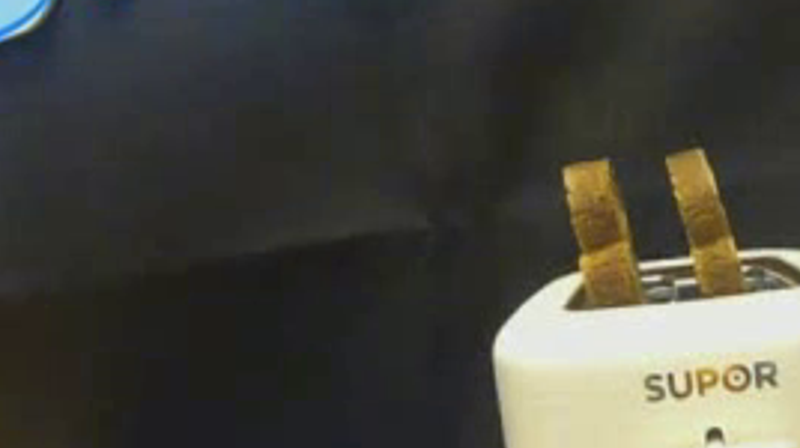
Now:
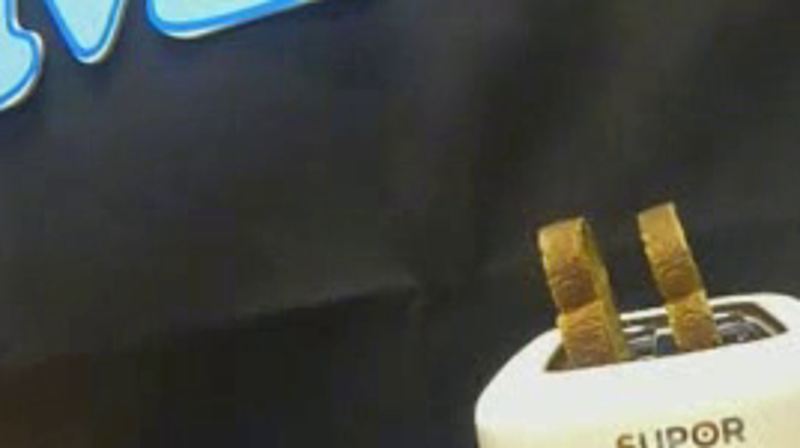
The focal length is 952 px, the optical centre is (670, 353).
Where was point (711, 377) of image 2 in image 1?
[742, 322]
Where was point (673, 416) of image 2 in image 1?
[703, 358]
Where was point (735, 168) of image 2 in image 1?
[763, 124]
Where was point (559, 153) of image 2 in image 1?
[581, 100]
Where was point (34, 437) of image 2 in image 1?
[27, 374]
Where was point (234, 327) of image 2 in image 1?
[239, 265]
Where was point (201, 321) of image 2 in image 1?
[205, 258]
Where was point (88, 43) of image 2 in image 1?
out of view
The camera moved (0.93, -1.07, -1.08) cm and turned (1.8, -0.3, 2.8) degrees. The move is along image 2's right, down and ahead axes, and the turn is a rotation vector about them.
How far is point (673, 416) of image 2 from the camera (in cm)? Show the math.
In image 1: (703, 358)
Lens distortion: too large to triangulate
Depth by eye ≈ 25.6 cm
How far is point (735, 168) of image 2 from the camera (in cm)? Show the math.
In image 1: (763, 124)
Lens distortion: too large to triangulate
Depth by eye ≈ 47.9 cm
